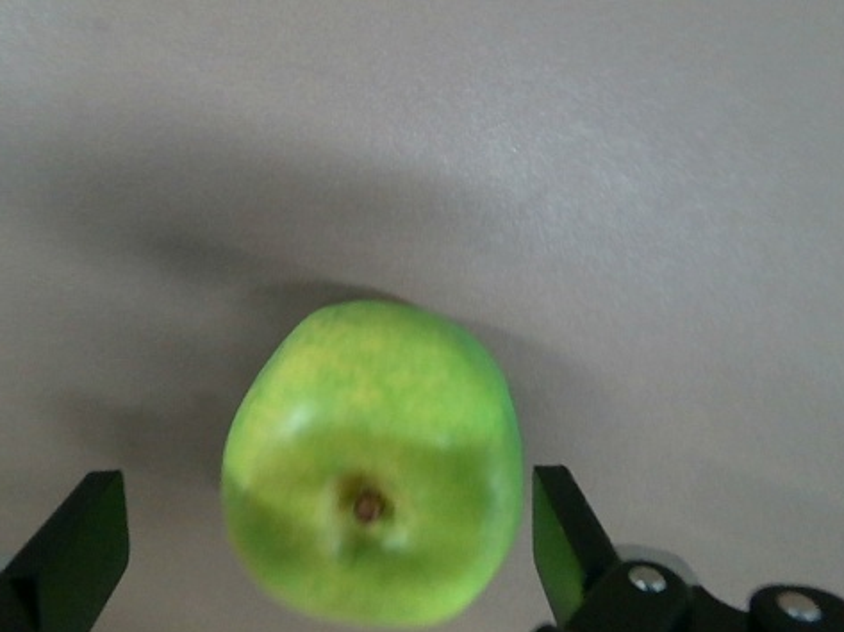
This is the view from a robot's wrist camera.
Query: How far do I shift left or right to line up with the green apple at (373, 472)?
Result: Around 1.0 cm right.
